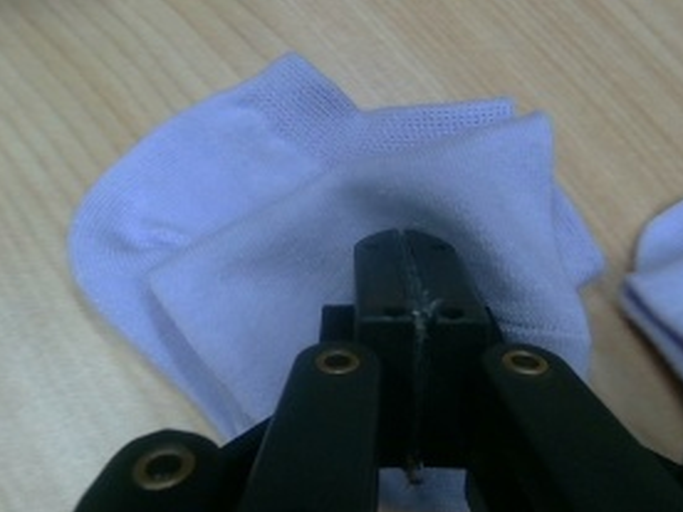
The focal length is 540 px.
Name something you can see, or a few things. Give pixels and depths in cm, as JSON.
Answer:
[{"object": "folded pale lilac sock", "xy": [342, 228], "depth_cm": 9.8}]

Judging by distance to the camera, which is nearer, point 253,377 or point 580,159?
point 253,377

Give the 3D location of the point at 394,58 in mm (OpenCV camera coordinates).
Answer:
(14, -53, 143)

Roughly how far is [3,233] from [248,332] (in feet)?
0.22

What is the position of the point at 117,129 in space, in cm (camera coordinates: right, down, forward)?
(-5.4, -3.1, 13.0)

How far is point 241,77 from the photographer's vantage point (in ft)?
0.45

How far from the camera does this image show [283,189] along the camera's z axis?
0.355 ft

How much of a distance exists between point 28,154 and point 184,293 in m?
0.06

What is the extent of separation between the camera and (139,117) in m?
0.13

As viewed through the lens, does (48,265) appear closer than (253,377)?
No

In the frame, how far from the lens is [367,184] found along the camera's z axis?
0.10m

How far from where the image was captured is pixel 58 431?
0.10 meters

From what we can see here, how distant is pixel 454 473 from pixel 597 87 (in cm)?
11.1

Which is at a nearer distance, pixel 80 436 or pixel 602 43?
pixel 80 436

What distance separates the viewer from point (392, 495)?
85mm

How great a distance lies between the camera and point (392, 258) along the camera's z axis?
90 millimetres

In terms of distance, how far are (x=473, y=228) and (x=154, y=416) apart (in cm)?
7.1

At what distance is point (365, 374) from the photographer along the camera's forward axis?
6.8cm
